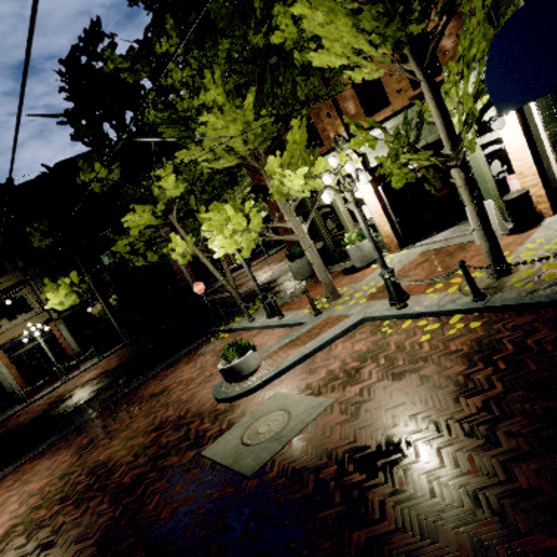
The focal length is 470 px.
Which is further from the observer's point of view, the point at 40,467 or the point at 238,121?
the point at 40,467

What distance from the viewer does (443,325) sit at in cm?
902

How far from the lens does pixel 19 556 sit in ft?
28.9

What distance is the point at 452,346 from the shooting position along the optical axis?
26.4 feet

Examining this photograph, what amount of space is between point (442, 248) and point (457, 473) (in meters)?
9.33

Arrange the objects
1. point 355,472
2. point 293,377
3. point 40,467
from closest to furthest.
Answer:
1. point 355,472
2. point 293,377
3. point 40,467

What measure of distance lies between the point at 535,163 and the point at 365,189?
5.38 meters

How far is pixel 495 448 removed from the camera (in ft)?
17.3

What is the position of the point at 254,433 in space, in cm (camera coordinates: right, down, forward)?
(-43, 292, 868)

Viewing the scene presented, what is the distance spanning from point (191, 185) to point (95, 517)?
1206cm

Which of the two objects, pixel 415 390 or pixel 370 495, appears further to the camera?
pixel 415 390

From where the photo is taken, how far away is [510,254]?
411 inches

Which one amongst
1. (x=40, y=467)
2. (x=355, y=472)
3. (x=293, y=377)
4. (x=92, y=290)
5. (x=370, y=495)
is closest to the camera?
(x=370, y=495)

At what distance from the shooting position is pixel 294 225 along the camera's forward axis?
13574 millimetres

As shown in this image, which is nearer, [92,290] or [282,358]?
[282,358]

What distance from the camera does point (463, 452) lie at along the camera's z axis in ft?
17.9

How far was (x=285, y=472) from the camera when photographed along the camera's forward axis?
22.9 ft

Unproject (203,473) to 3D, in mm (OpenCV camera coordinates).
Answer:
(-1334, 3494, 8251)

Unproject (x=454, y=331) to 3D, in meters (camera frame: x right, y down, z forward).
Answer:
(3.24, 1.00, 8.54)

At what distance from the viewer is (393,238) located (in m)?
15.6

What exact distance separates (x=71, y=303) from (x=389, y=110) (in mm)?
21641

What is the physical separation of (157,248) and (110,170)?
11.3 feet

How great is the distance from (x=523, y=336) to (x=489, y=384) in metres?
1.29
